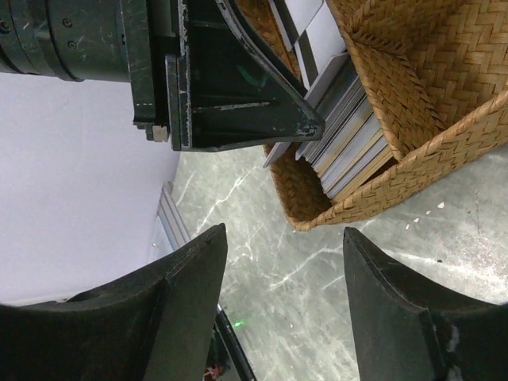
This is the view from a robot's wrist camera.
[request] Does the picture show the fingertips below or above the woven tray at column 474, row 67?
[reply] below
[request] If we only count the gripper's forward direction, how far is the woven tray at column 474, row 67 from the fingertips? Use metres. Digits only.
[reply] 0.099
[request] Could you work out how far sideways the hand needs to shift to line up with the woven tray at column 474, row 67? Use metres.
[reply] 0.108 to the right
